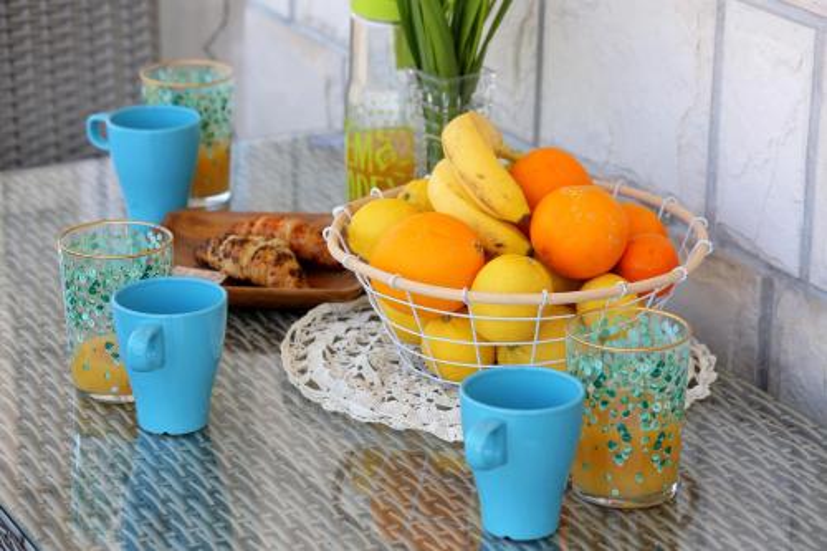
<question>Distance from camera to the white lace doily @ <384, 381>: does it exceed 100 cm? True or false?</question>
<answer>True</answer>
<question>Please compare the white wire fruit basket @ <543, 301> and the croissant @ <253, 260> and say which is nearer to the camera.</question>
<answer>white wire fruit basket</answer>
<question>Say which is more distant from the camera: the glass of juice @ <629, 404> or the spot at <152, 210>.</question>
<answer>spot at <152, 210></answer>
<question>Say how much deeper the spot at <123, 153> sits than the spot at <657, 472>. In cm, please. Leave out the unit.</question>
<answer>45</answer>
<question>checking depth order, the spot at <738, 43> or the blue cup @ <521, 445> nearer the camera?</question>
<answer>blue cup @ <521, 445></answer>
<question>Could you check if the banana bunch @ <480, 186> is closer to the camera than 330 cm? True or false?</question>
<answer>True</answer>
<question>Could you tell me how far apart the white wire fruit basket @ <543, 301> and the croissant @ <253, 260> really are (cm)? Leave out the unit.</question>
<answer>35</answer>
